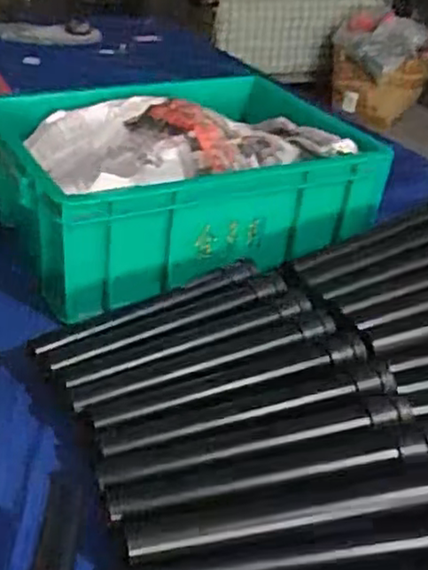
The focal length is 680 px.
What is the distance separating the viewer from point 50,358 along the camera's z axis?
0.575m

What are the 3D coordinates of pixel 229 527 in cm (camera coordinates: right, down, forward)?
(0.9, 15.7, 44.7)

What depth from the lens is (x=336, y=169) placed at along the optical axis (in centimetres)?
72.4

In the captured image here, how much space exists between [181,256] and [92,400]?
0.212 metres

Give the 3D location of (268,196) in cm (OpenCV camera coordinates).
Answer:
(5.6, -9.3, 70.3)

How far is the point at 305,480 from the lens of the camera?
48.1 centimetres

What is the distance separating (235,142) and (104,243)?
21.4 centimetres

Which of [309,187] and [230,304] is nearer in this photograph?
[230,304]

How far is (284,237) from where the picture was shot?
2.501 ft

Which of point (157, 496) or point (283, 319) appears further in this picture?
point (283, 319)

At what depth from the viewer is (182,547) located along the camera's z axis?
43.8 cm

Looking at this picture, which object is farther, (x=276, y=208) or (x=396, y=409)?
(x=276, y=208)

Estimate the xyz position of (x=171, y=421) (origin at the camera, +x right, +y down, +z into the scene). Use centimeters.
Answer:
(-3.3, 10.5, 52.2)

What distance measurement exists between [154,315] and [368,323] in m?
0.194

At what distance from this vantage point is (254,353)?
591 millimetres

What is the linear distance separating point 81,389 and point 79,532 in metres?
0.127

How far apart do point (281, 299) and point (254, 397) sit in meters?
0.135

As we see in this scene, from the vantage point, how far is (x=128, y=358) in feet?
1.875

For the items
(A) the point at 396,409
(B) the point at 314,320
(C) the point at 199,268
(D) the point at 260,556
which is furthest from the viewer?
(C) the point at 199,268

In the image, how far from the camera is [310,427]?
1.709 ft

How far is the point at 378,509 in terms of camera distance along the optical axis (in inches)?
18.71

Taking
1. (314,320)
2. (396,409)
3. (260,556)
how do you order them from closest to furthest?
(260,556) < (396,409) < (314,320)

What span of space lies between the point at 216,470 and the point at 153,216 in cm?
26.1
